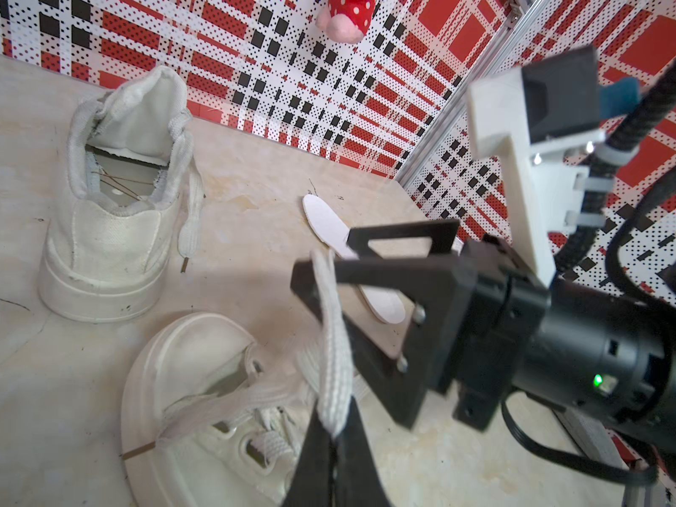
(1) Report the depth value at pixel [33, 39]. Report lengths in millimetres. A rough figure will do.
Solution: 367 mm
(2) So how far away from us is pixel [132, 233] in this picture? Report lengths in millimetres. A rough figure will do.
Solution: 180 mm
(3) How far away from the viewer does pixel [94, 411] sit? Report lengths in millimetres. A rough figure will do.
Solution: 176 mm
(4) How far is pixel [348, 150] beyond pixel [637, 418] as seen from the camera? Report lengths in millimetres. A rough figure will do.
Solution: 610 mm
